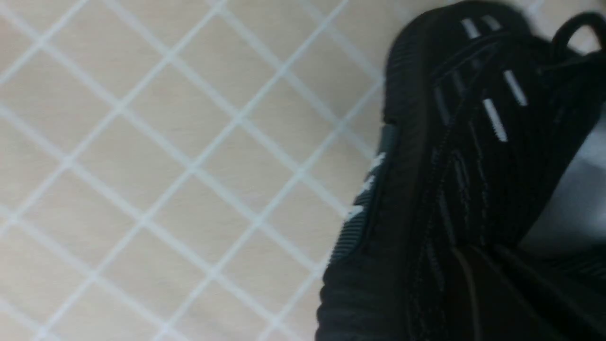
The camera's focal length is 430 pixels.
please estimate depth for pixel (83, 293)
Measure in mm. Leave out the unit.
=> 232
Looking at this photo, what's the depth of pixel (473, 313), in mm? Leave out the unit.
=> 84
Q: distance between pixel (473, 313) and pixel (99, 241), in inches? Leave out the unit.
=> 8.2
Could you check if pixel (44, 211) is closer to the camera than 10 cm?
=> No.
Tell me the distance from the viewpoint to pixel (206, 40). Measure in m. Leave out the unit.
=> 0.243
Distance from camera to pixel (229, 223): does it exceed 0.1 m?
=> Yes.
